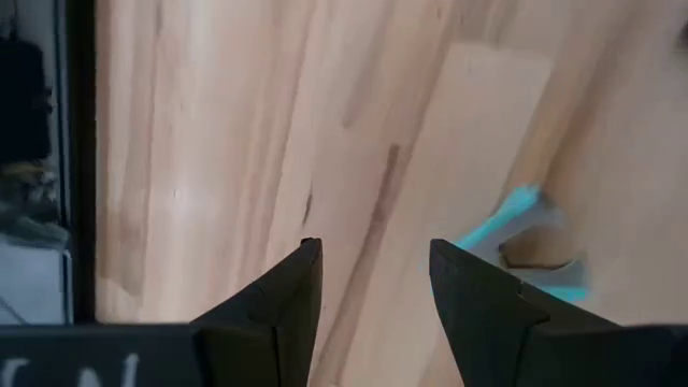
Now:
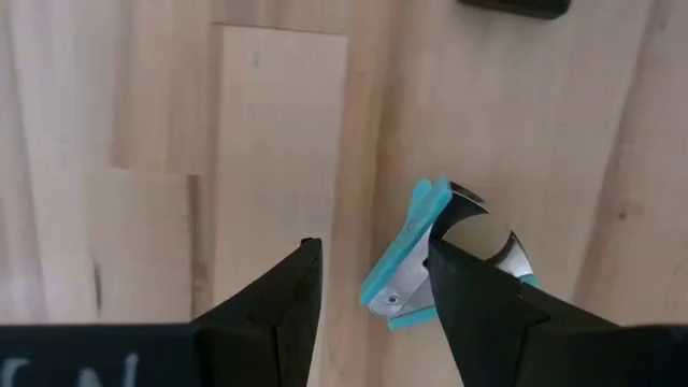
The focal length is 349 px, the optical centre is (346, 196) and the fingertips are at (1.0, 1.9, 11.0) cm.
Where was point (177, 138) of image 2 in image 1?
[393, 116]
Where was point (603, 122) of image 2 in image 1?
out of view
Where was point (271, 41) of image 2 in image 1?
[487, 56]
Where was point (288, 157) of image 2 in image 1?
[474, 147]
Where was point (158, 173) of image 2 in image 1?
[371, 139]
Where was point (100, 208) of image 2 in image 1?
[325, 155]
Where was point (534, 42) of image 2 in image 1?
out of view
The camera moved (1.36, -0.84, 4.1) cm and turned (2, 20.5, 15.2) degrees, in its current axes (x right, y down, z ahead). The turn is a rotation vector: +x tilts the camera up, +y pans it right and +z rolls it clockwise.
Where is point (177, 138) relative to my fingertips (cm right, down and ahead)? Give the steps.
In image 1: (393, 116)
Lens distortion: small
Without the rotation = (393, 116) rotated by (-2, -20.5, -15.2) degrees = (246, 134)
Disparity in x = 246 - 177 = 69 px
Pixels from centre = 246 - 346 = -100 px
Depth = (focal length * move right - pixels from centre * move ahead) / disparity = (349 * 1.36 - (-100) * 4.1) / 69 = (474.64 - (-410)) / 69 = 884.64 / 69 = 12.8 cm
Right of the camera = (x - centre x) * depth / focal length = (177 - 346) * 12.8 / 349 = -6.2 cm
Down from the camera = (y - centre y) * depth / focal length = (138 - 196) * 12.8 / 349 = -2.1 cm
From the fingertips = (right, down, depth) - fingertips = (-6.2, -2.1, 12.8) - (1.0, 1.9, 11.0) = (-7.2, -4.0, 1.8) cm
If I closed now, would that point be between the fingertips? no
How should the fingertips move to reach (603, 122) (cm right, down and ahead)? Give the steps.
In image 1: out of view, so can't triangulate
Depth ~ 11.9 cm
Right of the camera ~ 8.9 cm
Down from the camera ~ -2.6 cm
From the fingertips = (right, down, depth) - fingertips = (8.9, -2.6, 11.9) - (1.0, 1.9, 11.0) = (7.9, -4.5, 0.9) cm
If I closed now, would that point be between the fingertips? no
